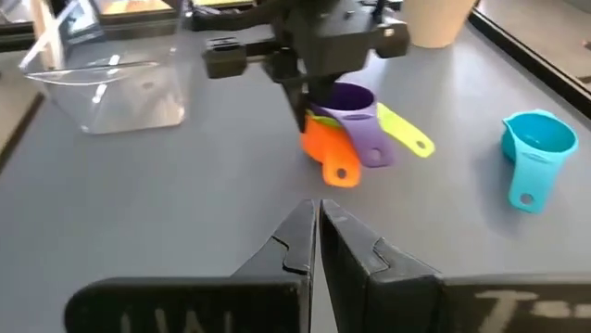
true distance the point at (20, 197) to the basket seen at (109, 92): 16 cm
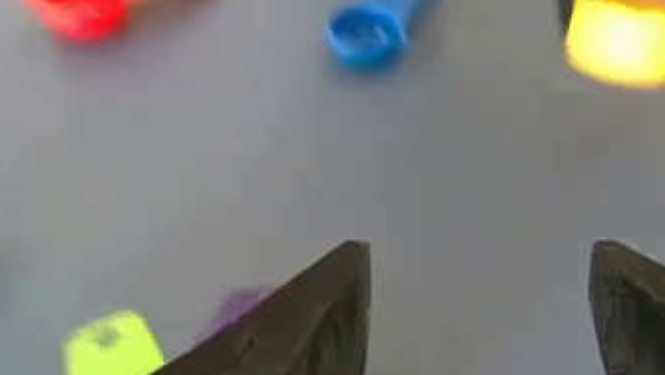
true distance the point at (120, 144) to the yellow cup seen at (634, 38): 29 cm
